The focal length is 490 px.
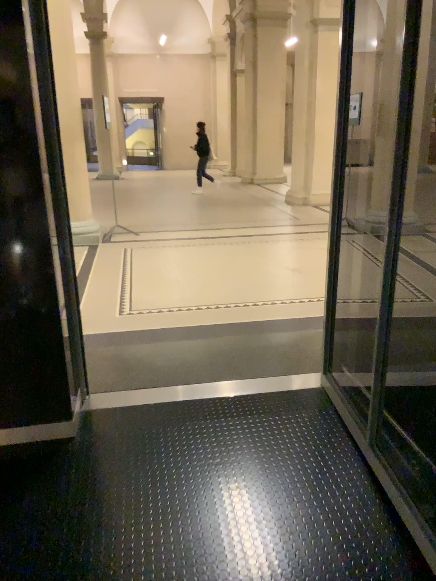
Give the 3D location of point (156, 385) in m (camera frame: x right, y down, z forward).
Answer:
(-0.34, 0.58, 2.76)

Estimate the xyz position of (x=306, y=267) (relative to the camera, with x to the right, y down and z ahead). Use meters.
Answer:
(0.91, -0.17, 4.92)

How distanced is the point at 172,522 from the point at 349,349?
5.37 feet

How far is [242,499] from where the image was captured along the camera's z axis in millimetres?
1938

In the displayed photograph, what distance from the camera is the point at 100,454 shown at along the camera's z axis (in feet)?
7.20

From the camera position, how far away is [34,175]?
202 cm

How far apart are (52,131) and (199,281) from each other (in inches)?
98.6

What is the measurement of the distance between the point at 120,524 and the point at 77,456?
46 centimetres

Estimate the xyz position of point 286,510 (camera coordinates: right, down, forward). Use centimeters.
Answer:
(27, 88, 189)

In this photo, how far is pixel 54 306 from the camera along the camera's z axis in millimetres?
2082

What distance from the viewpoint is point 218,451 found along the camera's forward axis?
7.24ft

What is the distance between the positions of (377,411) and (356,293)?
215 centimetres

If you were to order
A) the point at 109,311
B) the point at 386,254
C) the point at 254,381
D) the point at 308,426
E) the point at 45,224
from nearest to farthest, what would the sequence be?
the point at 386,254 → the point at 45,224 → the point at 308,426 → the point at 254,381 → the point at 109,311

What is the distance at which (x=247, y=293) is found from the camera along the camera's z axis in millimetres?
4285

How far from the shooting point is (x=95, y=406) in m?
2.55

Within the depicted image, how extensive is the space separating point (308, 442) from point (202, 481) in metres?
0.55

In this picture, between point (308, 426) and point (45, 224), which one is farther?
point (308, 426)

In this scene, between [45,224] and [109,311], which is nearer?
[45,224]

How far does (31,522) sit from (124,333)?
1.74m

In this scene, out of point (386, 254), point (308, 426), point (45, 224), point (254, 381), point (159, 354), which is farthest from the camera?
point (159, 354)

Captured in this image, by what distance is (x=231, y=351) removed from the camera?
3.20m

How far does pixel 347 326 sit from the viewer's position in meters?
3.44

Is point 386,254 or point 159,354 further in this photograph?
point 159,354
